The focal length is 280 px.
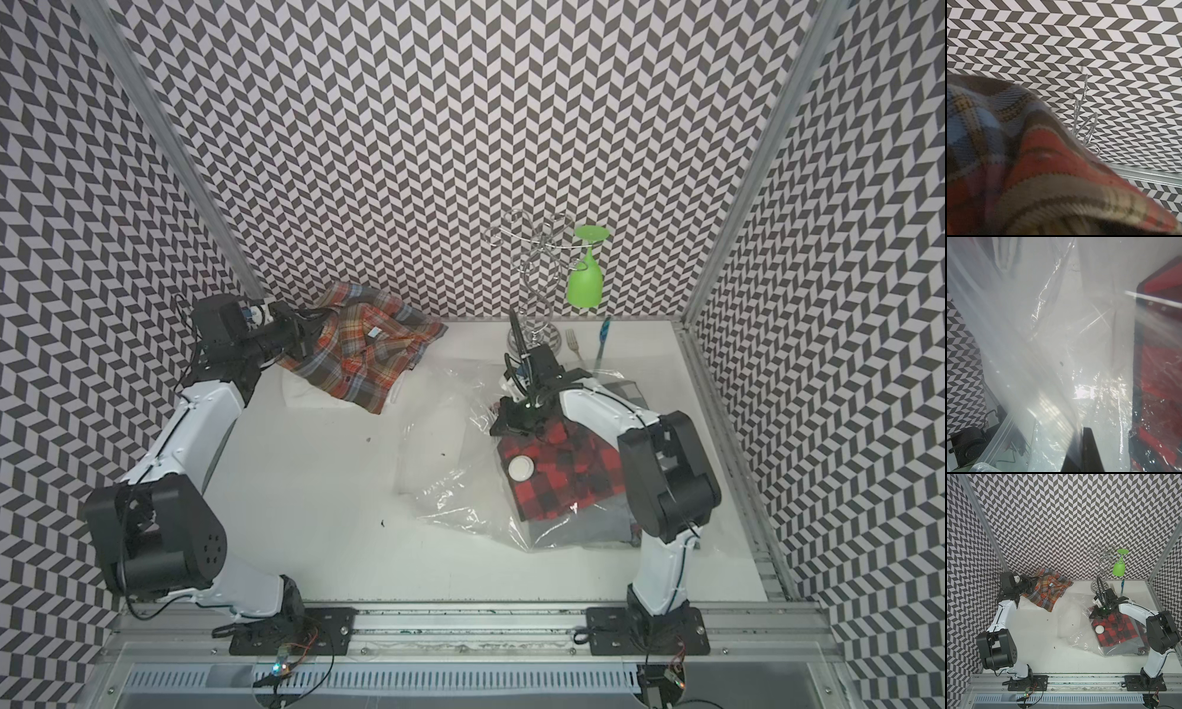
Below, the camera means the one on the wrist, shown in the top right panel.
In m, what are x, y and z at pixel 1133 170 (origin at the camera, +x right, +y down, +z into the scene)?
(0.197, 0.145, 1.020)

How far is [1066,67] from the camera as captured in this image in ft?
1.799

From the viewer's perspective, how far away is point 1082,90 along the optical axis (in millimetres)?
618

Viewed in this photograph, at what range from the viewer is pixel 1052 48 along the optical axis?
0.497 metres

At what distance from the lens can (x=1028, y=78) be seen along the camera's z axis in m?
0.593

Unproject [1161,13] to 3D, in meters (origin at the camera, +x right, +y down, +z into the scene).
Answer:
(0.125, -0.134, 0.415)

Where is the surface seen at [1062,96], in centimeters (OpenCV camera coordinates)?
(-0.9, -4.6, 64.7)

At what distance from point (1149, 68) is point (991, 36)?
0.274 metres

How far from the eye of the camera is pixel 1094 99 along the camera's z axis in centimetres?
65.2

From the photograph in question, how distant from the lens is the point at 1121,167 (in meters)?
1.020

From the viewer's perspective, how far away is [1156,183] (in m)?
1.020

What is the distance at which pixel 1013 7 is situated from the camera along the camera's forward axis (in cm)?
40.8

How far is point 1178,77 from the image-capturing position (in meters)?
0.556
